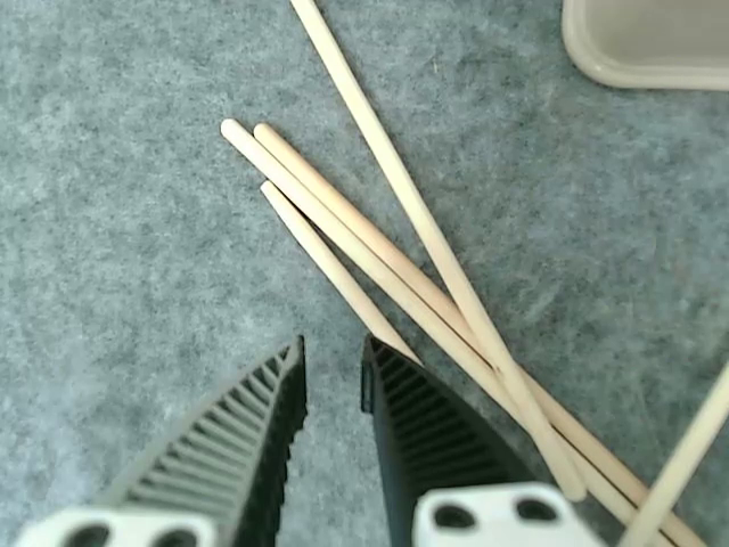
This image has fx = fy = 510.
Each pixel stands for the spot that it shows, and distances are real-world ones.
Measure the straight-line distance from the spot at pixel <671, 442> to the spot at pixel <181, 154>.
approx. 6.5 inches

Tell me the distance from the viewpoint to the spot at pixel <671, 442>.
approx. 5.7 inches

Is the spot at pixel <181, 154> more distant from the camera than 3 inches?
yes

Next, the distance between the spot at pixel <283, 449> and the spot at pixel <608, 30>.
approx. 5.6 inches

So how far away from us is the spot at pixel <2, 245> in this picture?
approx. 6.3 inches

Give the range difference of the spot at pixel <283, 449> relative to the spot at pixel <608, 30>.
approx. -1.7 inches

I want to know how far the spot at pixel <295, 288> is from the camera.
approx. 6.0 inches

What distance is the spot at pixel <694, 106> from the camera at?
approx. 5.8 inches

